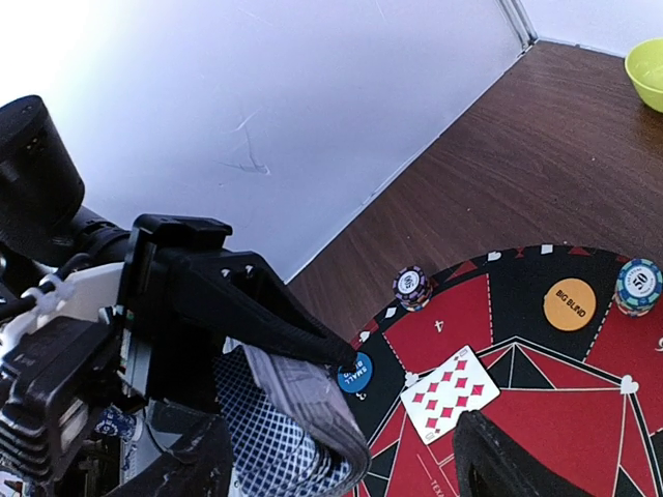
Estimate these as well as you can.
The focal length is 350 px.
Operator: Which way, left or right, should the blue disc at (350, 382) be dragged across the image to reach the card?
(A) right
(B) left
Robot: (A)
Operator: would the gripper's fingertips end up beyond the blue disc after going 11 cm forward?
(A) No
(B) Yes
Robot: (A)
